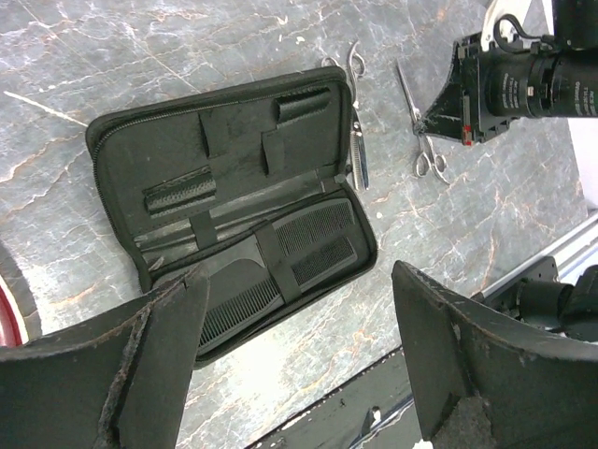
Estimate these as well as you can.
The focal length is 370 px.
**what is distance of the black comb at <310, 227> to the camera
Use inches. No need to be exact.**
Somewhere near 14 inches.

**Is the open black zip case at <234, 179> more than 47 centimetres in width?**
No.

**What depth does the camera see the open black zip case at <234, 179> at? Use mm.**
The camera is 313 millimetres from the open black zip case at <234, 179>.

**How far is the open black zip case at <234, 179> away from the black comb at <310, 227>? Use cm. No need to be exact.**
roughly 9 centimetres

